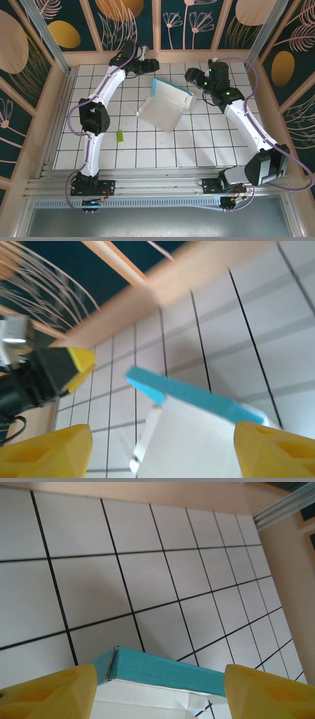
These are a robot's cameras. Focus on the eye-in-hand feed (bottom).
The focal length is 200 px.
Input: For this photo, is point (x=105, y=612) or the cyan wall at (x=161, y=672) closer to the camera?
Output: the cyan wall at (x=161, y=672)
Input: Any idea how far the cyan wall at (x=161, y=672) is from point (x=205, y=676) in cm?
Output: 5.5 centimeters
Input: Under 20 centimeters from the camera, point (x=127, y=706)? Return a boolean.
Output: false
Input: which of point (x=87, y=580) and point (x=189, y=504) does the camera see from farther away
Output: point (x=189, y=504)
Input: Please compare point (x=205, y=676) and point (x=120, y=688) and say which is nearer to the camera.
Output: point (x=205, y=676)
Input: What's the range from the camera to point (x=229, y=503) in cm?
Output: 47.8 centimeters
